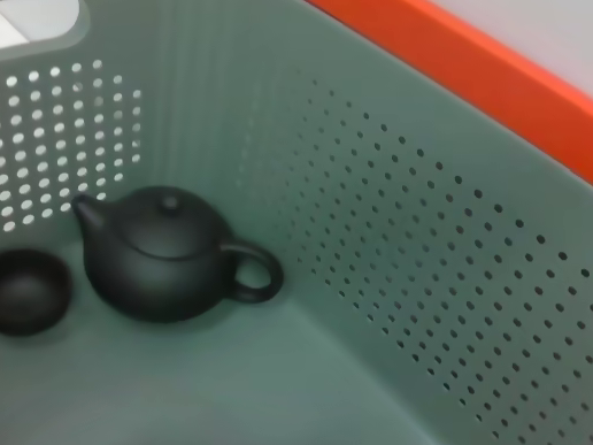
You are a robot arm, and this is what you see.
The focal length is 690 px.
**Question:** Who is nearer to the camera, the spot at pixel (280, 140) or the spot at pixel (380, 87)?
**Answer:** The spot at pixel (380, 87)

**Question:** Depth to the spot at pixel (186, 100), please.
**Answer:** 0.368 m

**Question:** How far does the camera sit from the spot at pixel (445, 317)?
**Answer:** 0.325 m

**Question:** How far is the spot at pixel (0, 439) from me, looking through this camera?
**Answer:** 0.315 m

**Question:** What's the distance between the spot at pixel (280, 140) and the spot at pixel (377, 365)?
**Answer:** 0.130 m

